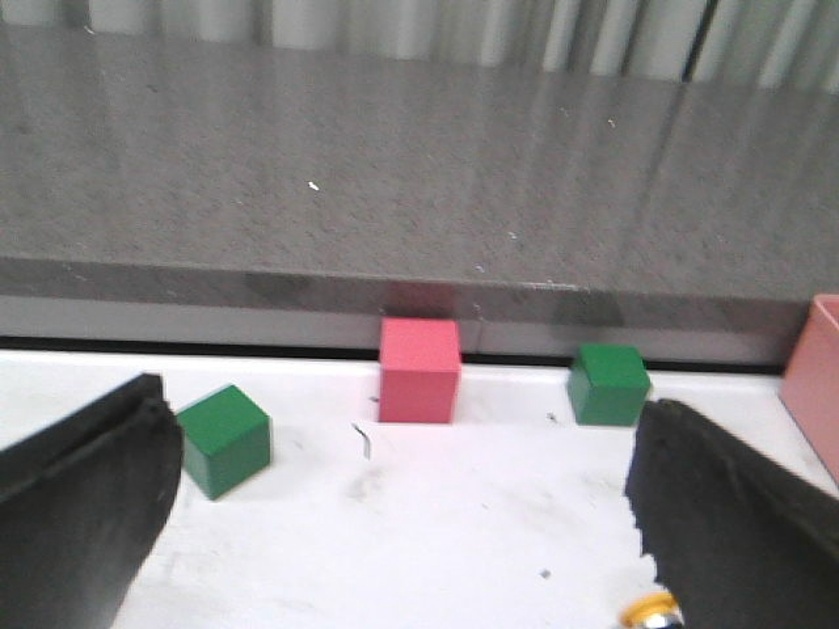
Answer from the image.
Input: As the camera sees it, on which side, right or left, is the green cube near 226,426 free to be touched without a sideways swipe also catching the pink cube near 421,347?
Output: left
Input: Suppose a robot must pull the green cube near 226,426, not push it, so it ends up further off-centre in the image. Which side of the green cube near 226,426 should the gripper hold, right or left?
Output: left
